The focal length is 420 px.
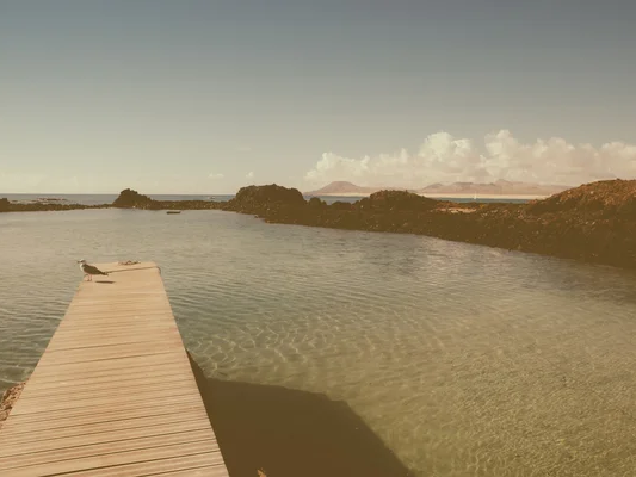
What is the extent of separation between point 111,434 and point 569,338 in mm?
16506

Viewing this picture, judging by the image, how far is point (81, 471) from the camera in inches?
215

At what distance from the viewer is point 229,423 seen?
1049cm

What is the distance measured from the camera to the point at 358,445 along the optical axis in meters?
9.72

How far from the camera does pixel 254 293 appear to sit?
23.0 metres

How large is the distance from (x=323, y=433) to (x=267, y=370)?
379cm

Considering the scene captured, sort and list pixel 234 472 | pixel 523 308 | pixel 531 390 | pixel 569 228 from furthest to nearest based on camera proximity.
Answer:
pixel 569 228
pixel 523 308
pixel 531 390
pixel 234 472

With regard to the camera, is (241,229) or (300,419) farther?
(241,229)

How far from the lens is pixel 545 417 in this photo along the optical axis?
1079 cm

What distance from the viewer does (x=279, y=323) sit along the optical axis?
17945 millimetres

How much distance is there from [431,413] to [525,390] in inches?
131

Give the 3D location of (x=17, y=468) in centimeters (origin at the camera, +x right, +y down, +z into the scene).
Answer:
(-383, 293, 545)

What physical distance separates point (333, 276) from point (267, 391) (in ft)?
52.6

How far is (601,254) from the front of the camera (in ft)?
110

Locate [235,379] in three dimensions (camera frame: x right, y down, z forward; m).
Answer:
(-2.49, 4.29, 12.82)

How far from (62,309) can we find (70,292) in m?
3.49

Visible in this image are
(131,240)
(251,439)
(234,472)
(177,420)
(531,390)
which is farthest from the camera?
(131,240)

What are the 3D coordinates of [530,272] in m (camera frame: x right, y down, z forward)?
(14.67, 2.35, 28.77)

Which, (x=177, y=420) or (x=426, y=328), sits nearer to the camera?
(x=177, y=420)

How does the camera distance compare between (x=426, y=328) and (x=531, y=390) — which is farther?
(x=426, y=328)

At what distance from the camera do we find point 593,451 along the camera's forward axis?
9.44 metres

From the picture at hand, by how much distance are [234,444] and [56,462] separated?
4.63 m

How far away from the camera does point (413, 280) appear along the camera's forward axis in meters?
26.6
